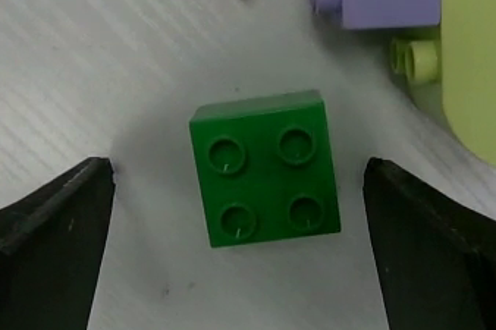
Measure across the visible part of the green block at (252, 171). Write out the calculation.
Real size: about 3.0 cm
Endpoints: (198, 179), (330, 160)
Apparent size = sqrt((330 - 198)^2 + (179 - 160)^2) = 133 px
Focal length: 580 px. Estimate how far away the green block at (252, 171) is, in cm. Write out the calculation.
Depth = focal length * real size / apparent size = 580 * 3.0 / 133 = 13.1 cm
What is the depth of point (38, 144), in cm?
15.4
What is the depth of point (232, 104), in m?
0.143
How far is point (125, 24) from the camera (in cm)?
14.7
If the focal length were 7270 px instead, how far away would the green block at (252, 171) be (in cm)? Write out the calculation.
Depth = focal length * real size / apparent size = 7270 * 3.0 / 133 = 164.0 cm
